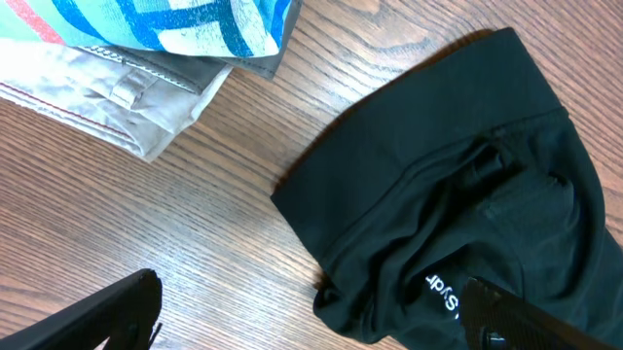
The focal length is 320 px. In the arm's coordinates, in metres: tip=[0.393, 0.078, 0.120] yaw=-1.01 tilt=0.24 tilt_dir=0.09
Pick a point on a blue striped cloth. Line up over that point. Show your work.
Blue striped cloth: at (185, 23)
Where the gripper would land: (291, 184)
Gap right in the picture ≈ -0.040 m
Gap up in the picture ≈ 0.081 m
Picture right, in the arm's axes = (cos(yaw), sin(yaw)) = (cos(-1.01), sin(-1.01)) = (0.532, -0.847)
Picture up, in the arm's axes = (-sin(yaw), cos(yaw)) = (0.847, 0.532)
Move = gap right × picture right + gap up × picture up = -0.040 × (0.532, -0.847) + 0.081 × (0.847, 0.532) = (0.047, 0.077) m
Target = tip + move = (0.393, 0.078) + (0.047, 0.077) = (0.440, 0.155) m
Distance to move = √(0.047² + 0.077²) = 0.090 m
Lined up already (within 0.02 m)? 0.090 ≥ 0.02, so no
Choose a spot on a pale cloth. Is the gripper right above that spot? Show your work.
Pale cloth: at (116, 87)
Where the gripper would land: (291, 184)
Gap right in the picture ≈ -0.086 m
Gap up in the picture ≈ 0.060 m
Picture right, in the arm's axes = (cos(yaw), sin(yaw)) = (cos(-1.01), sin(-1.01)) = (0.532, -0.847)
Picture up, in the arm's axes = (-sin(yaw), cos(yaw)) = (0.847, 0.532)
Move = gap right × picture right + gap up × picture up = -0.086 × (0.532, -0.847) + 0.060 × (0.847, 0.532) = (0.005, 0.105) m
Target = tip + move = (0.393, 0.078) + (0.005, 0.105) = (0.398, 0.183) m
Distance to move = √(0.005² + 0.105²) = 0.105 m
Lined up (within 0.02 m)? 0.105 ≥ 0.02, so no
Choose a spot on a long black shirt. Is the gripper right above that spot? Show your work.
Long black shirt: at (467, 175)
Where the gripper would land: (291, 184)
Gap right in the picture ≈ 0.114 m
Gap up in the picture ≈ 0.007 m
Picture right, in the arm's axes = (cos(yaw), sin(yaw)) = (cos(-1.01), sin(-1.01)) = (0.532, -0.847)
Picture up, in the arm's axes = (-sin(yaw), cos(yaw)) = (0.847, 0.532)
Move = gap right × picture right + gap up × picture up = 0.114 × (0.532, -0.847) + 0.007 × (0.847, 0.532) = (0.067, -0.093) m
Target = tip + move = (0.393, 0.078) + (0.067, -0.093) = (0.460, -0.015) m
Distance to move = √(0.067² + (-0.093)²) = 0.115 m
Lined up (within 0.02 m)? 0.115 ≥ 0.02, so no
